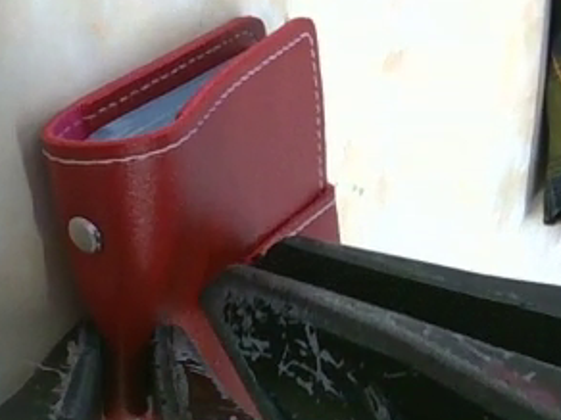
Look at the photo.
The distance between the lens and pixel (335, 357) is fourteen centimetres.
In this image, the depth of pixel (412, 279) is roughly fifteen centimetres.
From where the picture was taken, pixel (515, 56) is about thirty-seven centimetres away.
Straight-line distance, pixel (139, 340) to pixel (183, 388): three centimetres.
